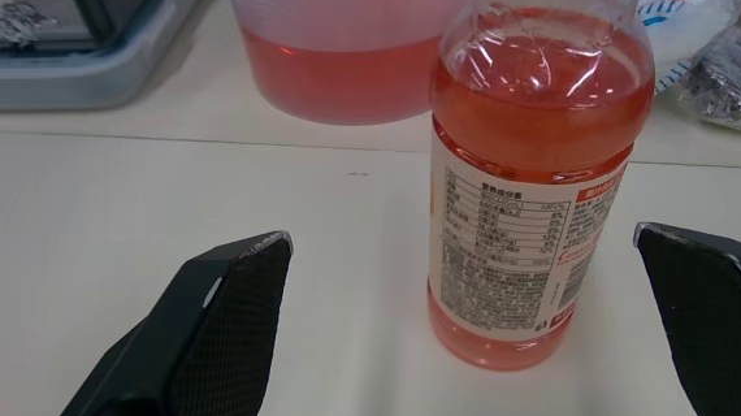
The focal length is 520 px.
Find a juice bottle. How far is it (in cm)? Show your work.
Position in the image: (544, 70)
Endpoints: (433, 131), (635, 137)
Span in pixels = √((635 − 433)² + (137 − 131)²) = 202 px
Actual span ≈ 5.5 cm
Distance = focal length × actual span / span in pixels = 520 × 5.5 / 202 = 14.2 cm
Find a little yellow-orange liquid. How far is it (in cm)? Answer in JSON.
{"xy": [541, 99], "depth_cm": 12.9}
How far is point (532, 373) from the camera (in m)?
0.206
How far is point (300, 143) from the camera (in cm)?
31.8
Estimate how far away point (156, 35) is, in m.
0.365
